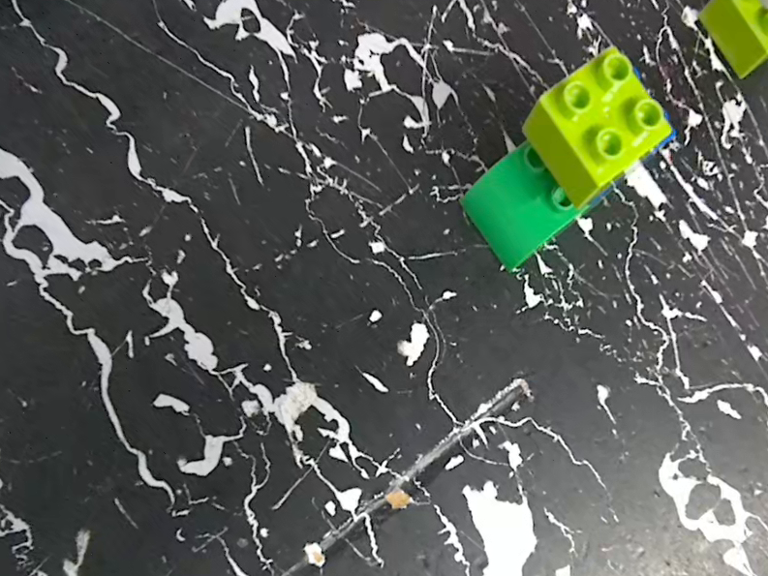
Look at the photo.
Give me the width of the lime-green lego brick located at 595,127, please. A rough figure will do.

Approximately 4 cm.

